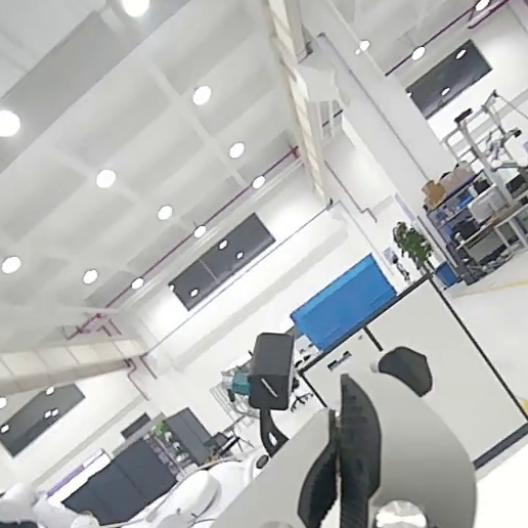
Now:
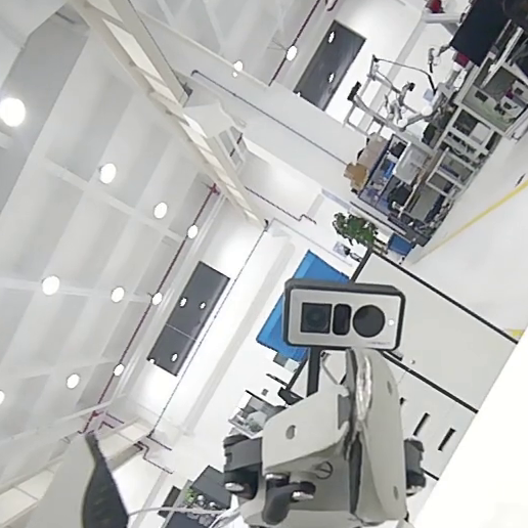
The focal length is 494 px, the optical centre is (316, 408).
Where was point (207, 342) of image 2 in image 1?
[230, 291]
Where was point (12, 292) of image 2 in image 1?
[67, 170]
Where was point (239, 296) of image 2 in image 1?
[278, 260]
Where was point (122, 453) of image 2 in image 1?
[109, 363]
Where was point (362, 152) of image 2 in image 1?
[447, 175]
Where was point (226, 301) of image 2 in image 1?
[264, 260]
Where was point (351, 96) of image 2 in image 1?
[458, 119]
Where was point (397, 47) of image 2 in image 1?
[518, 90]
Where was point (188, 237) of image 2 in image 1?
[252, 186]
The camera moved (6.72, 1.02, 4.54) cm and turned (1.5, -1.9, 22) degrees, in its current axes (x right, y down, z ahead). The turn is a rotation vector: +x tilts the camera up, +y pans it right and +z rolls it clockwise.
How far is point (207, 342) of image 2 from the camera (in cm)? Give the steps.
Same point in image 1: (230, 291)
Lens distortion: small
Corrected for the turn = (230, 291) rotated by (-1.5, 1.9, -22) degrees = (212, 342)
Shift in x = 212 − 207 = 5 px, too small to triangulate
Depth ≈ 610.6 cm
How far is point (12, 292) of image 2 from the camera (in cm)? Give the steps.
Same point in image 1: (67, 170)
Lens distortion: too large to triangulate
Depth ≈ 419.7 cm
